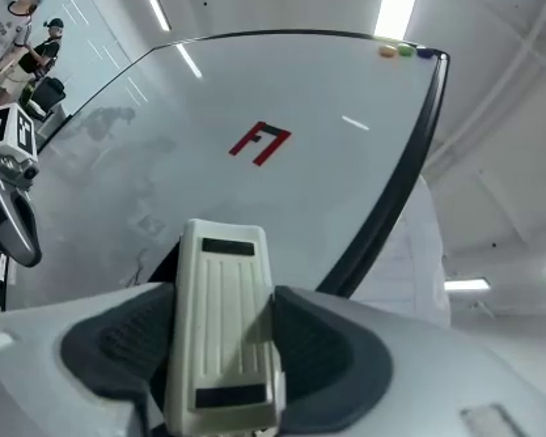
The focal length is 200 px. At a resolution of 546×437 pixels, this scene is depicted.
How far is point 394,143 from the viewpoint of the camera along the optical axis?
0.631 ft

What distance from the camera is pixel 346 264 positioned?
15.4cm

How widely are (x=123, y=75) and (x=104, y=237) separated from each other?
97.7 centimetres

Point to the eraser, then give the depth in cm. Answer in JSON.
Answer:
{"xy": [221, 325], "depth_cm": 9.1}

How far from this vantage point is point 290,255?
0.164 metres

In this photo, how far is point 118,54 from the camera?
2.517 m

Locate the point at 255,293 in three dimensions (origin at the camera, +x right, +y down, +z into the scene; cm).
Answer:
(-0.8, 4.0, 10.4)

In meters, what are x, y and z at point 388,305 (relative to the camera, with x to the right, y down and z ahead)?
(0.097, 0.073, 0.158)

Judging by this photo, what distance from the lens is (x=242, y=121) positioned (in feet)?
0.797

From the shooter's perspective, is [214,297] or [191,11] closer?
[214,297]

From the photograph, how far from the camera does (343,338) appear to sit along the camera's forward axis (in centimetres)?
5.6

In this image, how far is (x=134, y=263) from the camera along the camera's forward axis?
17.9 cm

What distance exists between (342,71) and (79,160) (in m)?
0.606

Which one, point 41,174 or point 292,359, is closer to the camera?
point 292,359

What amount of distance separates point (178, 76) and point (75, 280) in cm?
50.8

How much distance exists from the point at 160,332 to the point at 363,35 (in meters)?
0.537

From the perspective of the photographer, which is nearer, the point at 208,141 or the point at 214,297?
the point at 214,297

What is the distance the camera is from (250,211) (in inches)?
7.30
